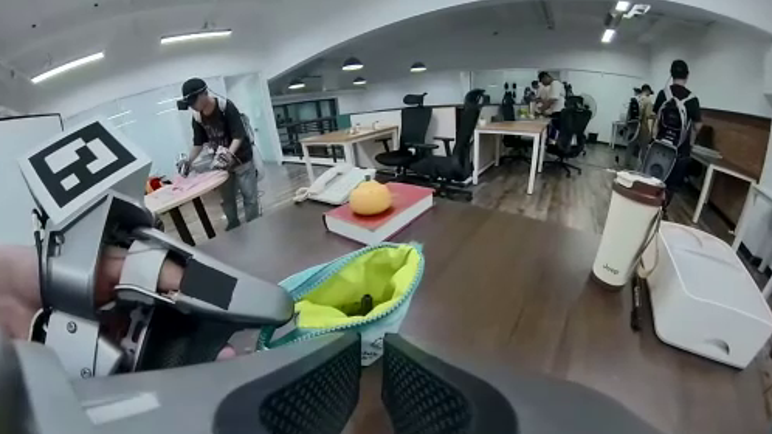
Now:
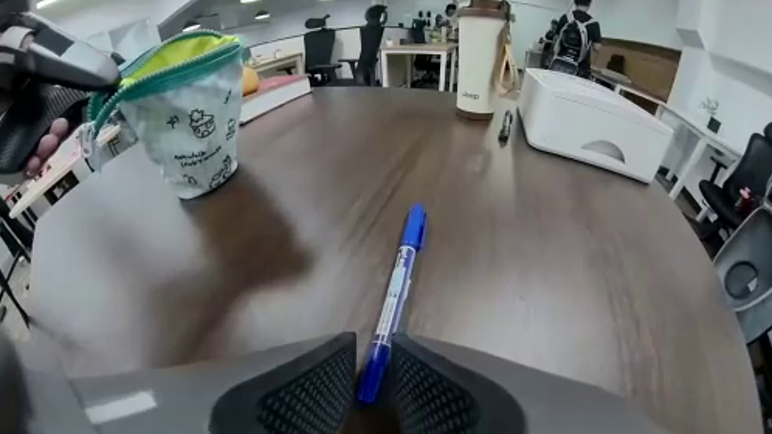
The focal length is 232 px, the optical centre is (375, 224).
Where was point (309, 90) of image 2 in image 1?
[428, 206]
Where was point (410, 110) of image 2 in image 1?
[546, 269]
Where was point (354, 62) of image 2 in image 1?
[448, 141]
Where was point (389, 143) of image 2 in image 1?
[540, 333]
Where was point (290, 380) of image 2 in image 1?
on the gripper
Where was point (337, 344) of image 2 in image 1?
on the gripper
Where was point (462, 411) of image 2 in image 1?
on the gripper
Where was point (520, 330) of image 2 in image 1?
out of view
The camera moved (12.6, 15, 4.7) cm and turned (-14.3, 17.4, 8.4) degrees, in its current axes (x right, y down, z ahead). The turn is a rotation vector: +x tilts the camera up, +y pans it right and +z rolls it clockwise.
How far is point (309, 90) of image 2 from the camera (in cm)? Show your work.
In image 1: (428, 206)
Lens distortion: too large to triangulate
Estimated depth ≈ 59.5 cm
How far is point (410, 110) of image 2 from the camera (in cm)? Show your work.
In image 1: (546, 269)
Lens distortion: too large to triangulate
Estimated depth ≈ 40.0 cm
